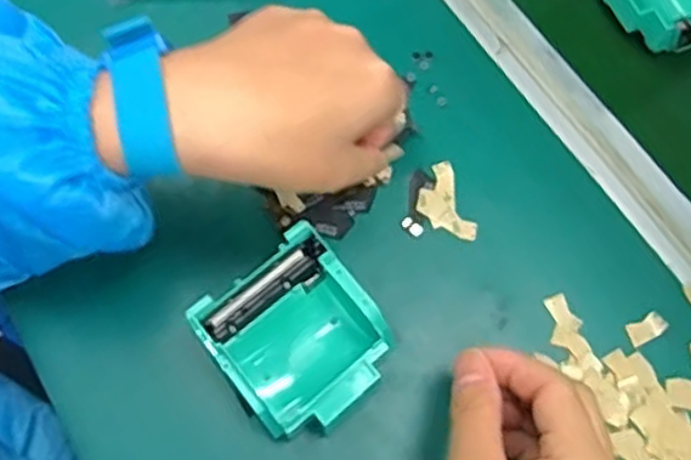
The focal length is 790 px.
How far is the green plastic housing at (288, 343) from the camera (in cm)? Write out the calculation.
Opposite edges: (248, 274), (352, 405)
Actual span ≈ 8.2 cm
Span in the image = √((352 − 248)² + (405 − 274)²) = 167 px
Depth = focal length × actual span / span in the image = 790 × 8.2 / 167 = 38.8 cm
